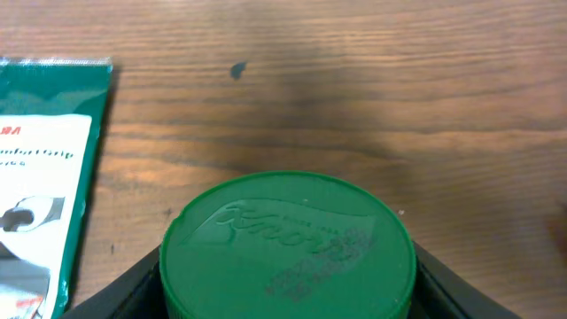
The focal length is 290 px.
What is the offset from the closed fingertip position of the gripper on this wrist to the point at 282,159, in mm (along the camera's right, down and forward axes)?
(1, -34, 99)

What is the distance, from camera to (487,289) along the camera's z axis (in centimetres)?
17.4

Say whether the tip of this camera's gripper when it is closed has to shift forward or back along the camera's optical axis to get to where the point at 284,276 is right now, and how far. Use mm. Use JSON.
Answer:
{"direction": "back", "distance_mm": 27}

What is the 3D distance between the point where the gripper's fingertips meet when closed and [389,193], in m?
0.12

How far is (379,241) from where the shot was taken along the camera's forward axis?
0.239 feet

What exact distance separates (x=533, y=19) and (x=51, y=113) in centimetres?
38.1

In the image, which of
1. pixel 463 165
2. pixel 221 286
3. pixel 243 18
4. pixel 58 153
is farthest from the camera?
pixel 243 18

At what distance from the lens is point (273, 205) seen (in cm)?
8.0

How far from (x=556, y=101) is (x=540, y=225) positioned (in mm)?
102

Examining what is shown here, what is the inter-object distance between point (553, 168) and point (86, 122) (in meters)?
0.32

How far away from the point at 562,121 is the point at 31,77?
383 mm

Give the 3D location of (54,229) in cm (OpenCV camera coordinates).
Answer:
(-12.8, 4.1, 16.1)

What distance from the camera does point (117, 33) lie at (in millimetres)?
219

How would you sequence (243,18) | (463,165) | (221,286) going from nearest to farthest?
(221,286)
(463,165)
(243,18)

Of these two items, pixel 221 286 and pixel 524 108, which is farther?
pixel 524 108

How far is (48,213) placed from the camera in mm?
163

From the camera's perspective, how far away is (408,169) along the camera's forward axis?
0.20 meters

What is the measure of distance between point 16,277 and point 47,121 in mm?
92

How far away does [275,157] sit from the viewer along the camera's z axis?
0.19 m

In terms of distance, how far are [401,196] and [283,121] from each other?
0.09 meters

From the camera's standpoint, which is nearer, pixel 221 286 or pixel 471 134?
pixel 221 286

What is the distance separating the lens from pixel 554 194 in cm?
19.6

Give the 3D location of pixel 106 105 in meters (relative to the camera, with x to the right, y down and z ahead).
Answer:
(-0.122, -0.036, 0.199)

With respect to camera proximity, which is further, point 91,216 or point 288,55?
point 288,55

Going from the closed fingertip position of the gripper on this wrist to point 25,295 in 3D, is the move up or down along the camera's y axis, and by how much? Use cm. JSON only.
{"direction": "down", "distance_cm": 3.7}

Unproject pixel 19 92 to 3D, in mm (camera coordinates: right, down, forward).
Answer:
(-173, -44, 189)

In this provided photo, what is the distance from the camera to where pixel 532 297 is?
0.17 m
